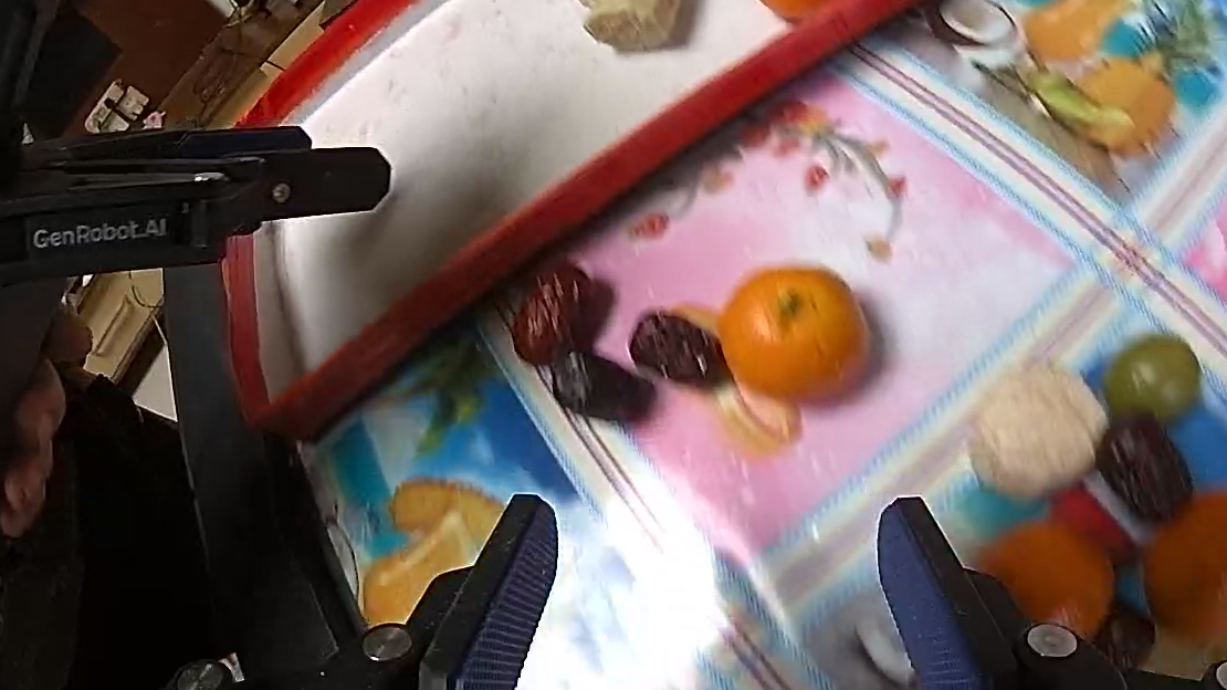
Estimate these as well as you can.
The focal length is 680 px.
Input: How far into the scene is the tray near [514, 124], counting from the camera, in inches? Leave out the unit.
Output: 9.9
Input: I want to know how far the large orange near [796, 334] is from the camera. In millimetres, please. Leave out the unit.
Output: 157
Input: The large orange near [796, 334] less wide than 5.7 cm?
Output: yes
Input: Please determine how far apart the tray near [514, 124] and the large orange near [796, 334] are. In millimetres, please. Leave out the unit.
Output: 158
